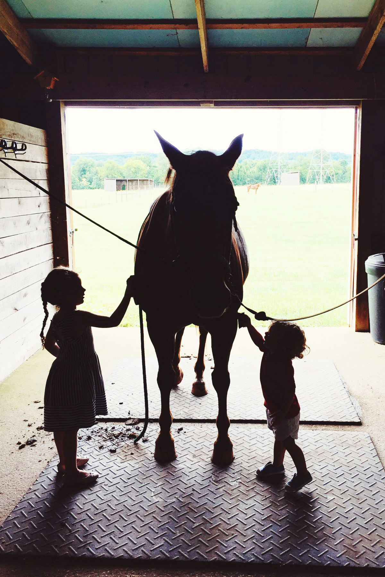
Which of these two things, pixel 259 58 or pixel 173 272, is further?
pixel 259 58

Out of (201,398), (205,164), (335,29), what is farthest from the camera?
(335,29)

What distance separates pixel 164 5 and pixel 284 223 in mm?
8126

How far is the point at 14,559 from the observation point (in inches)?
71.2

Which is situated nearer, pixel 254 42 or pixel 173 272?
pixel 173 272

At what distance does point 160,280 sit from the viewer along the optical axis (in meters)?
2.43

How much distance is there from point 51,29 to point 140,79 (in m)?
0.97

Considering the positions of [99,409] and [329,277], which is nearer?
[99,409]

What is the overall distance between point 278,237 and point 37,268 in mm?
7820

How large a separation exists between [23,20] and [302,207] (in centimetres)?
983

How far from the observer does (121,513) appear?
2.04m

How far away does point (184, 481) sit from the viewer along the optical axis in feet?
7.62

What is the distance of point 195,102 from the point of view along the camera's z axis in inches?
192

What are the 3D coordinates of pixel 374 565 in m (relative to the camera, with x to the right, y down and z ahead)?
(0.70, 1.07, 1.71)

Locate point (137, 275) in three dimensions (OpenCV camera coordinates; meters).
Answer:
(-0.32, -0.08, 2.56)

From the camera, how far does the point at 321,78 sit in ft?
15.4

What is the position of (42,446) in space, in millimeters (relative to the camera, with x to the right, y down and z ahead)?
(-926, 975, 2740)

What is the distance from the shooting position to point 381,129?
16.2 ft

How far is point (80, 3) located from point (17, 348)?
3.24 meters

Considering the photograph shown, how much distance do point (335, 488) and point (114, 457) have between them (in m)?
1.23

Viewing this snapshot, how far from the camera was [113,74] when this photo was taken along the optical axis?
187 inches

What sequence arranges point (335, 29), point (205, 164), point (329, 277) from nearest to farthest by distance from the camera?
1. point (205, 164)
2. point (335, 29)
3. point (329, 277)

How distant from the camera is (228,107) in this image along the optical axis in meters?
4.95
